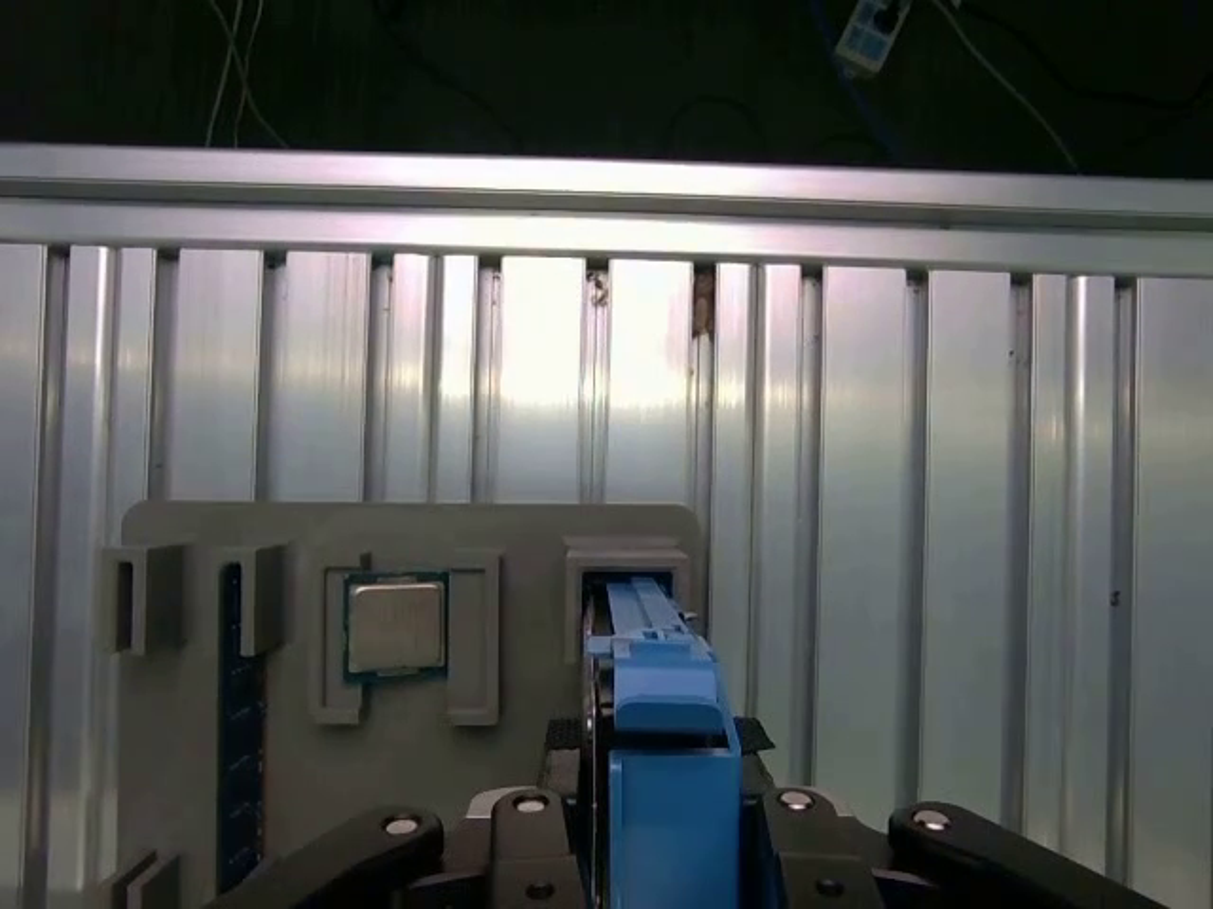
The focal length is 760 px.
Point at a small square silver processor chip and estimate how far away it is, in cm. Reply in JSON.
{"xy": [393, 620], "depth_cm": 25.8}
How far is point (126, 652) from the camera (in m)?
0.248
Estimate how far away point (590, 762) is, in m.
0.138
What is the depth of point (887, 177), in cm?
28.1
